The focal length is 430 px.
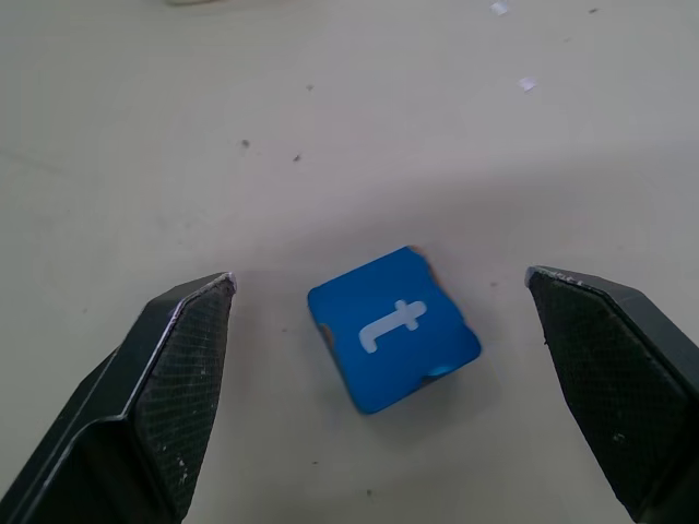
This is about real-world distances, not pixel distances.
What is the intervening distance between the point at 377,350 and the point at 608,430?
0.04 meters

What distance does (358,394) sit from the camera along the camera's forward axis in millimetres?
90

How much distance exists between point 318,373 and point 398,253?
35 millimetres

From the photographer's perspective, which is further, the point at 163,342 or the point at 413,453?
the point at 413,453

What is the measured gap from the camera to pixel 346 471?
0.302 feet

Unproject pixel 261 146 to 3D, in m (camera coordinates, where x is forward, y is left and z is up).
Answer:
(0.130, 0.025, 0.035)

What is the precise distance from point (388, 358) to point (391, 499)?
0.096 ft

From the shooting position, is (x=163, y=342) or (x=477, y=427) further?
(x=477, y=427)

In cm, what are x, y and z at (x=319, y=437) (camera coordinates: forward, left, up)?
(9.5, 0.5, -3.9)

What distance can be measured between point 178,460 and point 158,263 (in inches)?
2.33

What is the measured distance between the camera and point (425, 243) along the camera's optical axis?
118 mm

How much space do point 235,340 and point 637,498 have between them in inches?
3.25

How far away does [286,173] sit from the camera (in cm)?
12.6

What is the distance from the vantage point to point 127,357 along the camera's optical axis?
64 millimetres

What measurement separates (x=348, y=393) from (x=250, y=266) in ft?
0.13

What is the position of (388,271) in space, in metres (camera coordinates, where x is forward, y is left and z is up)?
(0.103, -0.011, -0.002)

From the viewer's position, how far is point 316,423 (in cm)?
9.6

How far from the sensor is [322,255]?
0.12 metres

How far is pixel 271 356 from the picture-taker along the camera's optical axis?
10.2 centimetres

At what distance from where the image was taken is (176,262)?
11.3 centimetres

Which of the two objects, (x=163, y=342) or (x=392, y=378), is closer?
(x=163, y=342)
